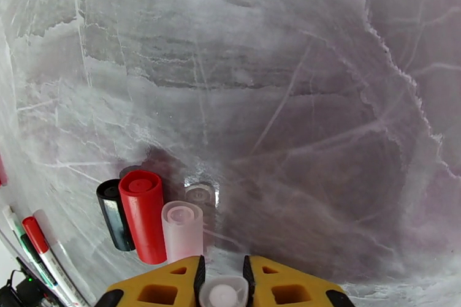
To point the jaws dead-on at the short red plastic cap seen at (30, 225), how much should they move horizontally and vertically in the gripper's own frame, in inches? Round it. You'd move 7in left and 3in down.
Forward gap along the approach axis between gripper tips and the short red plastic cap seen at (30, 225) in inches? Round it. About 3in along the axis.
